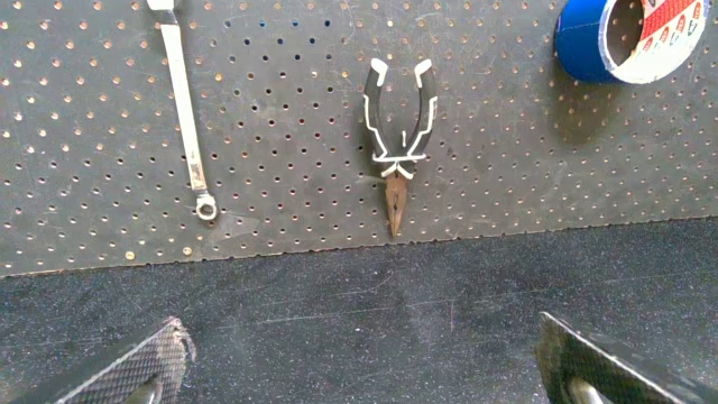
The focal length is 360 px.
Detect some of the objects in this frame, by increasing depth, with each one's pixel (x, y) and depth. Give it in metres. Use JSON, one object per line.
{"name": "blue tape roll", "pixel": [671, 29], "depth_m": 0.308}
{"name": "needle-nose pliers", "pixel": [396, 162], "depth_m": 0.337}
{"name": "metal wrench", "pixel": [206, 208], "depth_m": 0.341}

